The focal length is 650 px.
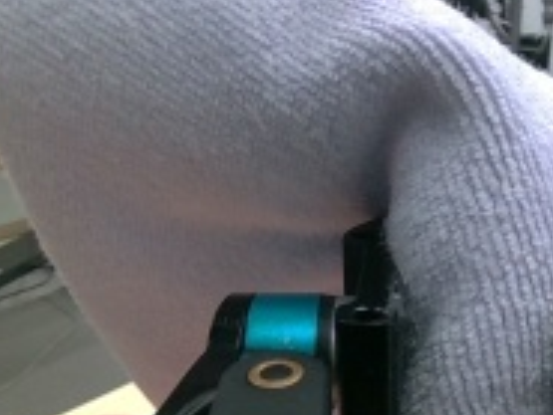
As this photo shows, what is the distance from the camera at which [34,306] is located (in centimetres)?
208.8

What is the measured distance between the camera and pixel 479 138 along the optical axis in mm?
81

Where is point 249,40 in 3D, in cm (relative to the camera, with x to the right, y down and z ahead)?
(-0.3, -2.3, 9.1)

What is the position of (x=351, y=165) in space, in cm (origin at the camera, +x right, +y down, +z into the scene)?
(1.1, -0.6, 9.2)

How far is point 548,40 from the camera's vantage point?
4036 millimetres

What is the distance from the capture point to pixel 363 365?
7.5 centimetres

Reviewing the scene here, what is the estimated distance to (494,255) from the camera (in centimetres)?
7.8

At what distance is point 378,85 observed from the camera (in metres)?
0.087

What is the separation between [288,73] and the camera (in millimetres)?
90

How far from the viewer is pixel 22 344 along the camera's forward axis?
1.876 m

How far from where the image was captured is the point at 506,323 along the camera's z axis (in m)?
0.076

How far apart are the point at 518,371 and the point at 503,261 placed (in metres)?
0.014

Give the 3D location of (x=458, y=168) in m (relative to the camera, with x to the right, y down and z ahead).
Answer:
(0.023, -0.005, 0.081)
